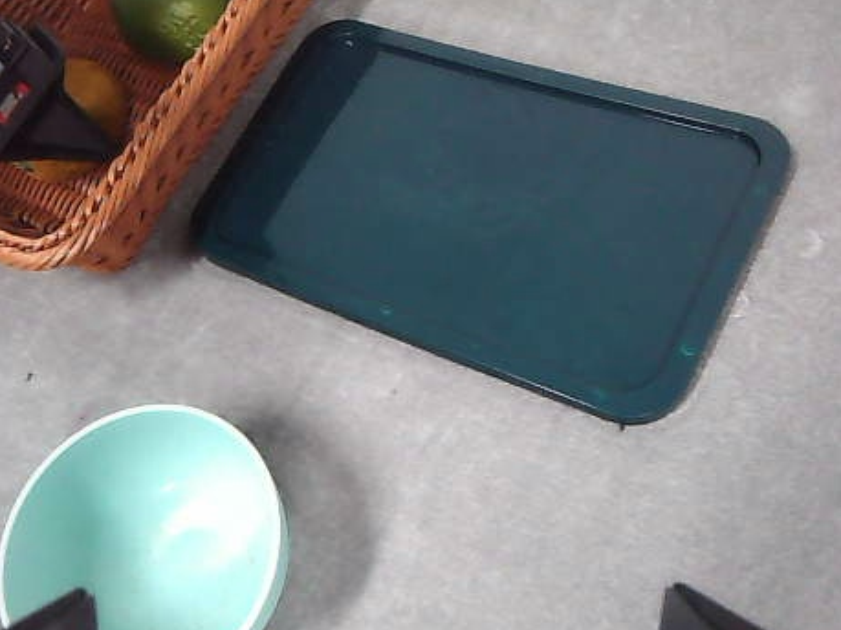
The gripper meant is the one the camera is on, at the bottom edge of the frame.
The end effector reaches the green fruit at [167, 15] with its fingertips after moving 4.3 inches left, 4.3 inches up and 14.8 inches forward.
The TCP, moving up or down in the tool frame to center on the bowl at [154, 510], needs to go 4.4 inches down.
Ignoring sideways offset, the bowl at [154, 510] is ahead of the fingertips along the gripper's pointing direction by 9.7 inches.
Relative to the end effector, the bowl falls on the left.
